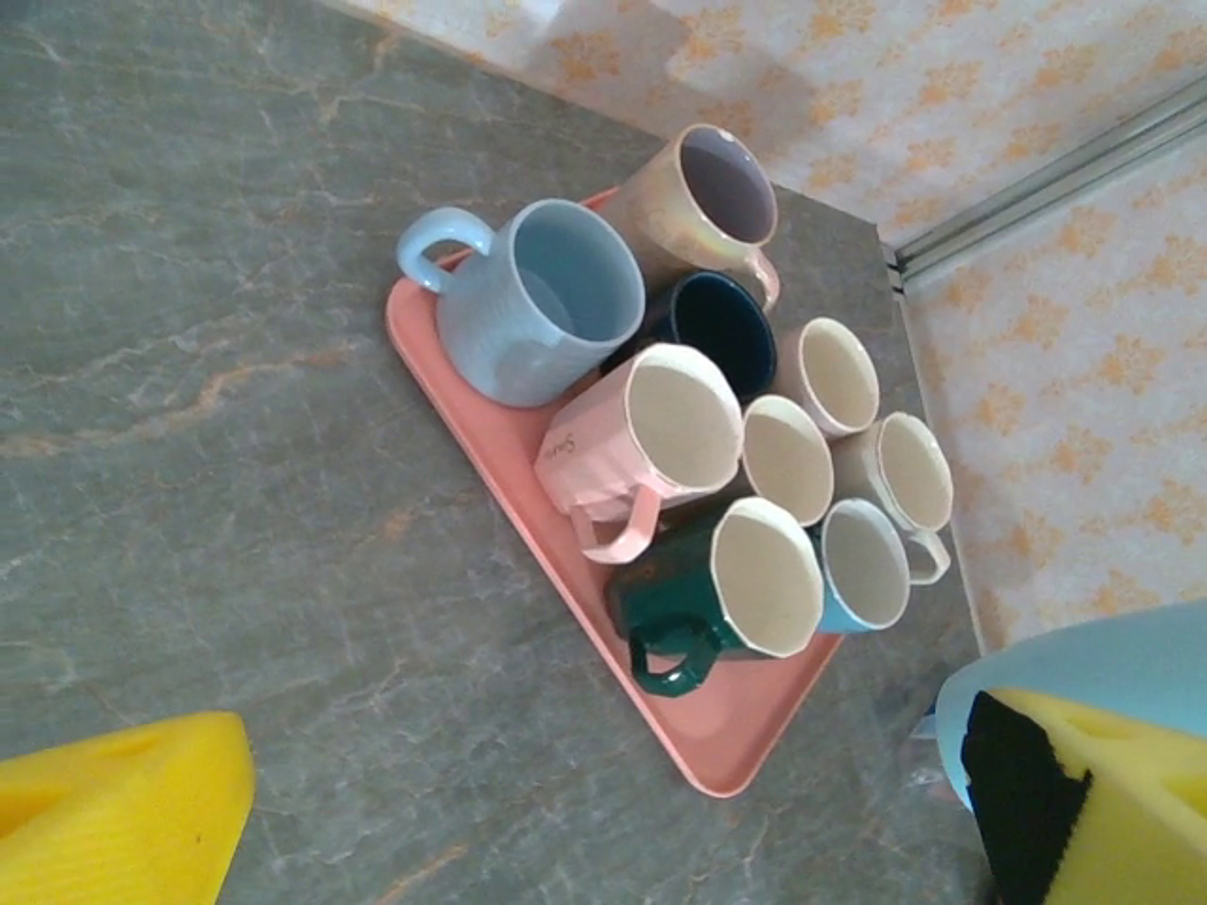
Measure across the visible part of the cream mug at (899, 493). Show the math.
True span: about 11.6 cm
Endpoints: (865, 430), (943, 574)
Span in the image = sqrt((943 - 865)^2 + (574 - 430)^2) = 164 px
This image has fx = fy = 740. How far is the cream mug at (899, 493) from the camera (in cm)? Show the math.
Depth = focal length * true span / span in the image = 740 * 11.6 / 164 = 52.3 cm
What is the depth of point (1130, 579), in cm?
67.4
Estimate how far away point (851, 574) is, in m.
0.46
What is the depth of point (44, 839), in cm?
6.3
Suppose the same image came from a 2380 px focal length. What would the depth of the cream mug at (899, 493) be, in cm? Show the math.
Depth = focal length * true span / span in the image = 2380 * 11.6 / 164 = 168.3 cm
